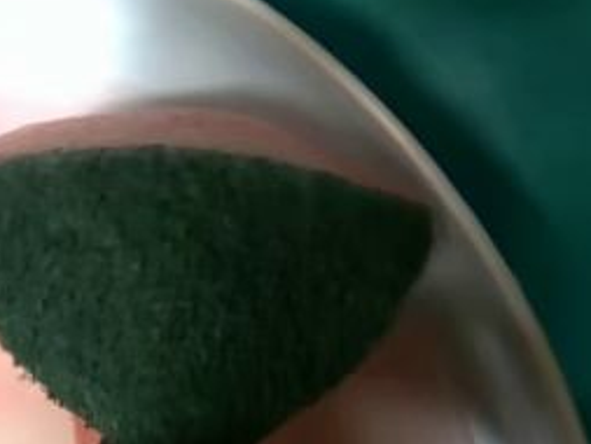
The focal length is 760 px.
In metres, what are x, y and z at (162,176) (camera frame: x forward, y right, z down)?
(0.075, -0.013, -0.005)

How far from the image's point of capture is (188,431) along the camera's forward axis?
7.5 cm

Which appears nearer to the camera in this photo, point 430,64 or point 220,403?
point 220,403

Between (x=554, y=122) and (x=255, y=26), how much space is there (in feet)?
0.128

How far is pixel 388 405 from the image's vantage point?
0.362 ft

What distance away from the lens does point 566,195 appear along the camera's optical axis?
10.1 centimetres

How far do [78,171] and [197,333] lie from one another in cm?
2.0

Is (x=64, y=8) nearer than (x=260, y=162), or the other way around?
(x=260, y=162)

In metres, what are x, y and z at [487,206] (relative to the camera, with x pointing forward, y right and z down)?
(0.104, 0.024, -0.002)

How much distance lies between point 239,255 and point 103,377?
0.018 meters

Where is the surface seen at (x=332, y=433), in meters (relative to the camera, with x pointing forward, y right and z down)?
(0.113, 0.005, 0.031)

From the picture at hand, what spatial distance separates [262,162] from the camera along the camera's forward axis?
0.078 meters

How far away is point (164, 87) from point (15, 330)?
4.6 cm

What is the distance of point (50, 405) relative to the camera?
0.416ft

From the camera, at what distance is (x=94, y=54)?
111 millimetres

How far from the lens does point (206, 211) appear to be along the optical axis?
75 mm

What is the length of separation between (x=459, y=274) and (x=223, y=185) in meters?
0.039

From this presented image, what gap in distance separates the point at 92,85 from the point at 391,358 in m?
0.059

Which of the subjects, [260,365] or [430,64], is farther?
[430,64]

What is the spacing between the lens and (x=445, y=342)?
0.106 m

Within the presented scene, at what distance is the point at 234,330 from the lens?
0.245 feet
